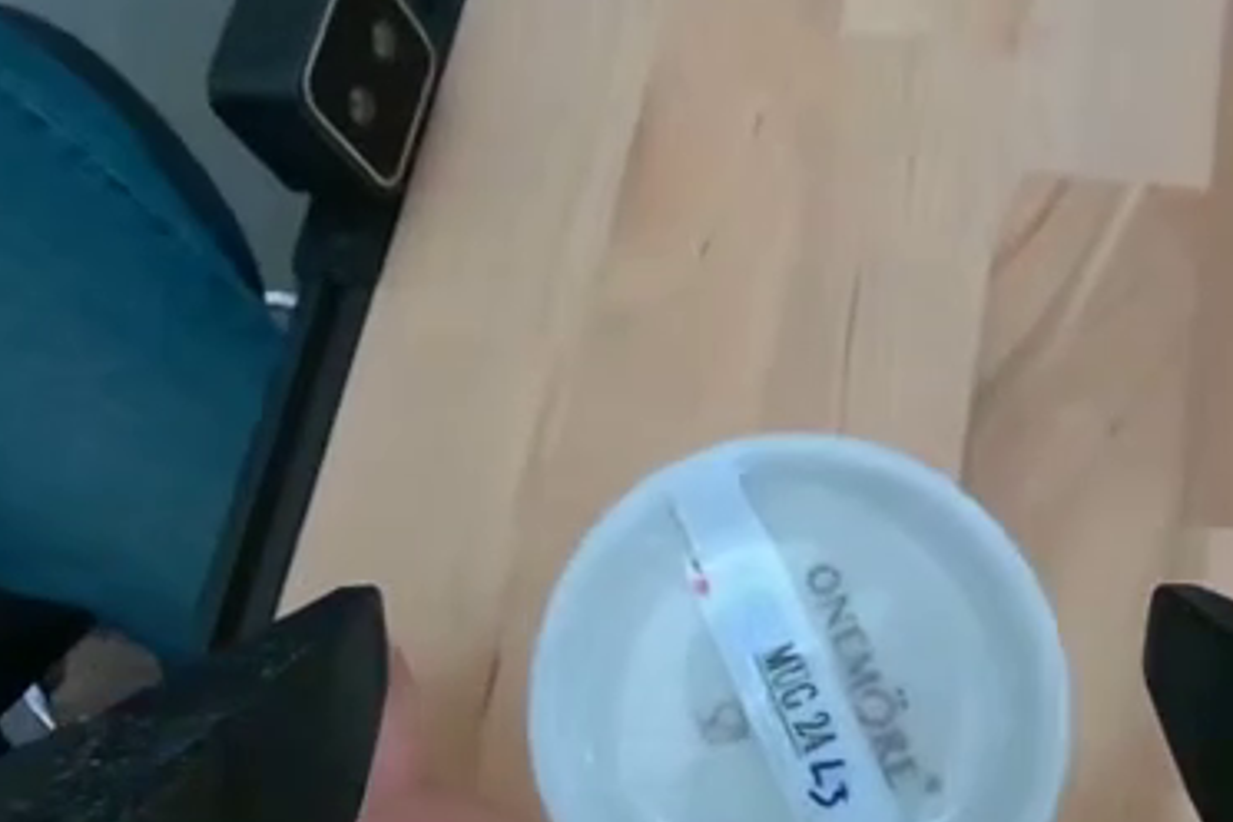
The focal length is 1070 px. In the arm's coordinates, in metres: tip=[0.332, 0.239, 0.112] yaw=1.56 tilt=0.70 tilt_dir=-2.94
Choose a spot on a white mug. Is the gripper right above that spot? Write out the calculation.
White mug: at (807, 707)
Spot straight below the gripper: (796, 646)
Error right in the picture ≈ 0.001 m
Error up in the picture ≈ -0.007 m
Picture right, in the arm's axes = (cos(yaw), sin(yaw)) = (cos(1.56), sin(1.56)) = (0.011, 1.000)
Picture up, in the arm's axes = (-sin(yaw), cos(yaw)) = (-1.000, 0.011)
Move = error right × picture right + error up × picture up = 0.001 × (0.011, 1.000) + (-0.007) × (-1.000, 0.011) = (0.007, 0.001) m
New position = tip + move = (0.332, 0.239) + (0.007, 0.001) = (0.339, 0.240) m
Distance to move = √(0.007² + 0.001²) = 0.007 m
Lined up (within 0.02 m)? 0.007 < 0.02, so yes
